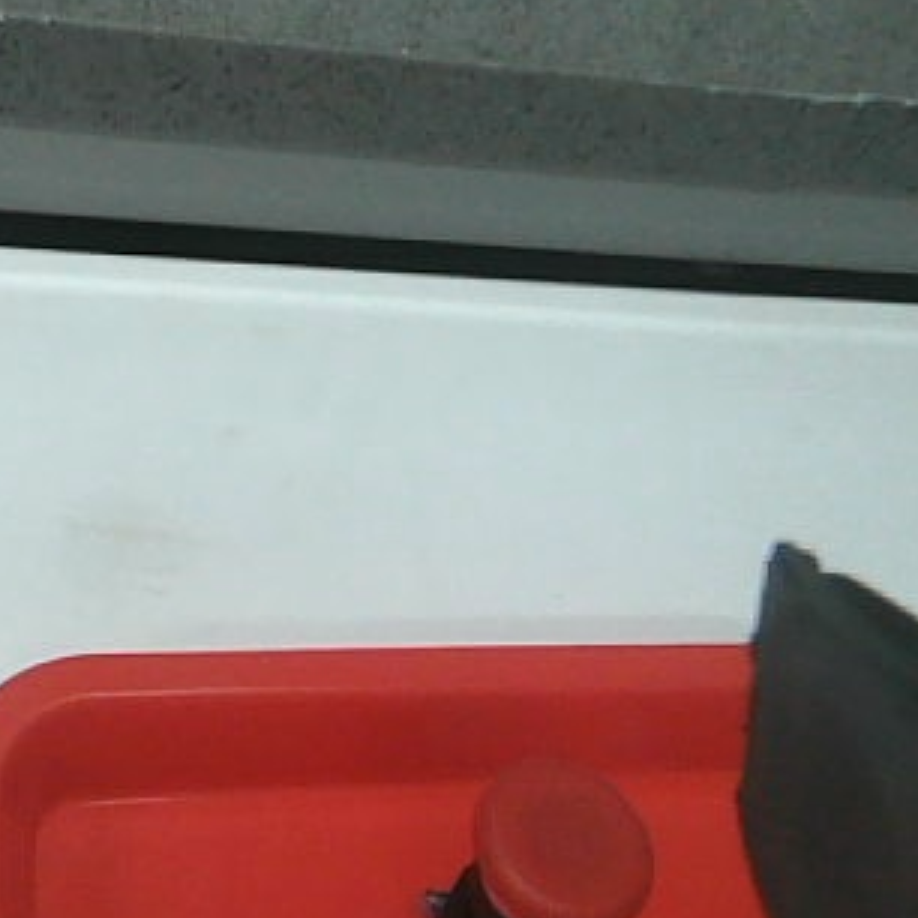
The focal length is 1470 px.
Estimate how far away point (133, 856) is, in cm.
36.8
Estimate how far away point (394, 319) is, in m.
0.540
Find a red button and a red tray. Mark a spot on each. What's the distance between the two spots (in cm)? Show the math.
Red button: at (562, 847), depth ≈ 30.6 cm
Red tray: at (196, 841), depth ≈ 37.3 cm
Gap in the image plane ≈ 8.4 cm
Depth gap = 37.3 − 30.6 = 6.7 cm
Straight-line distance = √(gap in the image plane² + depth gap²) = √(8.4² + 6.7²) = 10.7 cm
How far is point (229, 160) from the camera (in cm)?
52.4
